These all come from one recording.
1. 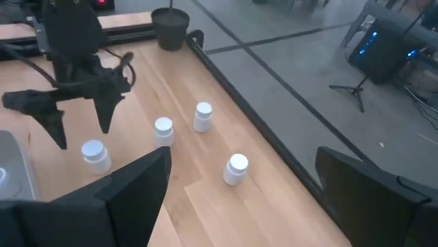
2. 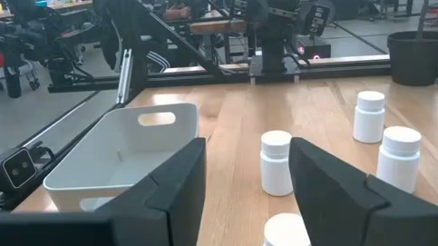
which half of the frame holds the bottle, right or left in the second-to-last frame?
left

